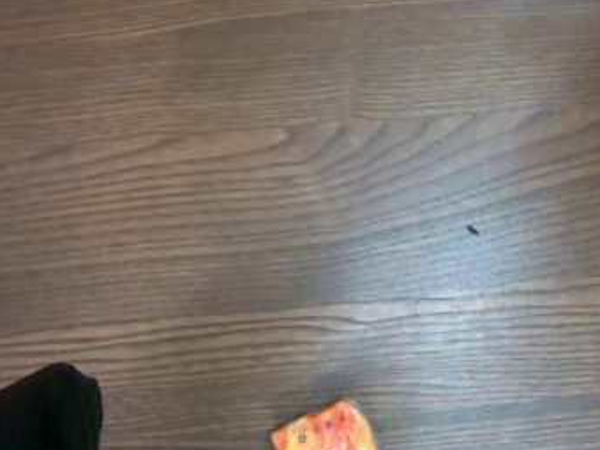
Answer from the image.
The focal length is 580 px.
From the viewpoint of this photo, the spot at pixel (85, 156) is 40.6 cm away.
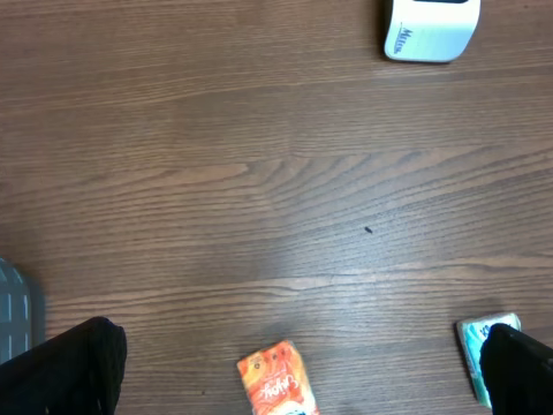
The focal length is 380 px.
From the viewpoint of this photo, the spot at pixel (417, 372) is 34.3 cm away.
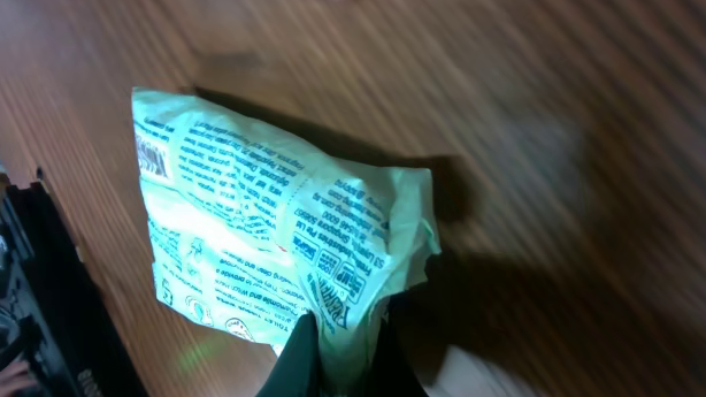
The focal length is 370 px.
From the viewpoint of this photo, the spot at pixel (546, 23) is 7.2 cm away.
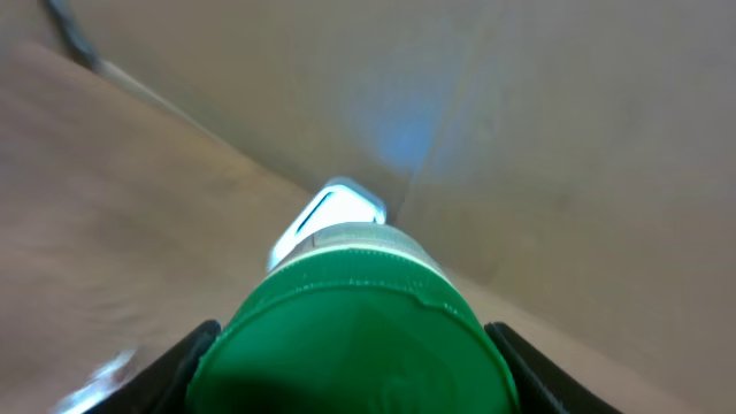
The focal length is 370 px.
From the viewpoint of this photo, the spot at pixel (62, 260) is 45.1 cm away.
